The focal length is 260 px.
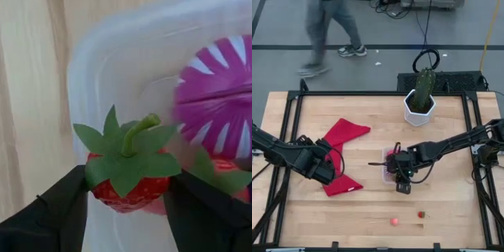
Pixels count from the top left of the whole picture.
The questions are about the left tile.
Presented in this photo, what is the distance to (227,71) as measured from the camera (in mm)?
111

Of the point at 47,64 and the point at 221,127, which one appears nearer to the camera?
the point at 221,127

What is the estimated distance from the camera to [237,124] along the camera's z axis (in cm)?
11.2

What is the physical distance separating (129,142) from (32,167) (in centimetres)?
10.7

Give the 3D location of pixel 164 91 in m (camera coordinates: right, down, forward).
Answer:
(0.022, -0.020, 0.156)

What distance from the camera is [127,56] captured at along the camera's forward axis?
159 millimetres

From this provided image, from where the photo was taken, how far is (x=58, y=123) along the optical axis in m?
0.167

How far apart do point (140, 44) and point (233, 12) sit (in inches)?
2.07

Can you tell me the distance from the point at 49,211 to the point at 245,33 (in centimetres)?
13.9

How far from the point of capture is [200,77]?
0.382 feet

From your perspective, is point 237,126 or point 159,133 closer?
point 159,133

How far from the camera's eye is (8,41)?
0.171 meters

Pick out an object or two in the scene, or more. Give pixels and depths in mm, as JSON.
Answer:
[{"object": "red strawberry", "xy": [124, 178], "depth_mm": 85}, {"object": "tupperware", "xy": [180, 31], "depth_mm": 154}]

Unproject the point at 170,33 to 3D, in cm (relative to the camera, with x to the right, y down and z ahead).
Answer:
(2.5, -5.3, 15.5)

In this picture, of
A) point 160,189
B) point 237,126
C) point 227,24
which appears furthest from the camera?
point 227,24

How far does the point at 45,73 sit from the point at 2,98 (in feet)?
0.119

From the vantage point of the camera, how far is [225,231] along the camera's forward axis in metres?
0.062

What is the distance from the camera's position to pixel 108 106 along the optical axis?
16.1 centimetres
